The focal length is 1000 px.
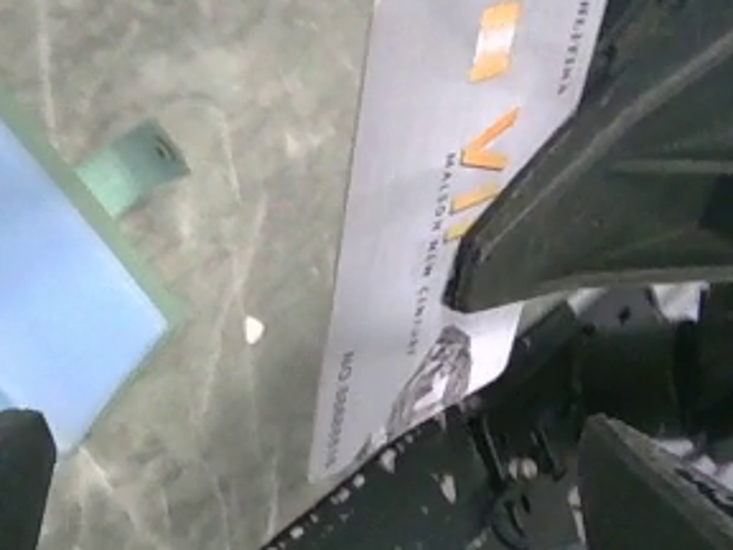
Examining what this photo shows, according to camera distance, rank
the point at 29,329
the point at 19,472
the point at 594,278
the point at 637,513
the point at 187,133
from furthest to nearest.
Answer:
the point at 187,133, the point at 29,329, the point at 594,278, the point at 19,472, the point at 637,513

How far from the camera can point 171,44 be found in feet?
1.23

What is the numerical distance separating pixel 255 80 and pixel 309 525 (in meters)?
0.18

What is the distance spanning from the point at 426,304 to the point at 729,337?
0.32 m

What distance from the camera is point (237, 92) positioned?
0.40 metres

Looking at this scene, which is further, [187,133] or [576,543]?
[576,543]

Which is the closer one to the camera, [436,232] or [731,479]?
[436,232]

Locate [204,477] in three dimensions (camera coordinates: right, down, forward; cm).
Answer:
(-5.7, 7.2, 35.1)

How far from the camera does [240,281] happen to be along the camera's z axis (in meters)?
0.38

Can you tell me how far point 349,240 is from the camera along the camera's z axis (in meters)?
0.14

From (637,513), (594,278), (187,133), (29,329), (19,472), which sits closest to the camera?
(637,513)

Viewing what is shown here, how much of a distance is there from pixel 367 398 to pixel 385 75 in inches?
2.30

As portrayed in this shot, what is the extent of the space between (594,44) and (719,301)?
322 mm

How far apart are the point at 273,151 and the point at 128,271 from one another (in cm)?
9.5

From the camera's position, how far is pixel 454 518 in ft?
1.46

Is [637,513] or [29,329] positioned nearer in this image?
[637,513]

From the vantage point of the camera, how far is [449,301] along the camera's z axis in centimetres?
16.7

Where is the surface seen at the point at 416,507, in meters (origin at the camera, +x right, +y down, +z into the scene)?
(0.021, 0.101, 0.428)

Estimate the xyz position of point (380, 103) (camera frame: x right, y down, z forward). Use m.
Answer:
(0.002, -0.022, 0.130)

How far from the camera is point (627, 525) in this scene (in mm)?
126

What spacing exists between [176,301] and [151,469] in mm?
60

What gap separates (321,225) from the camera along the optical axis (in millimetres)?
418

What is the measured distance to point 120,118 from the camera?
35.1 cm
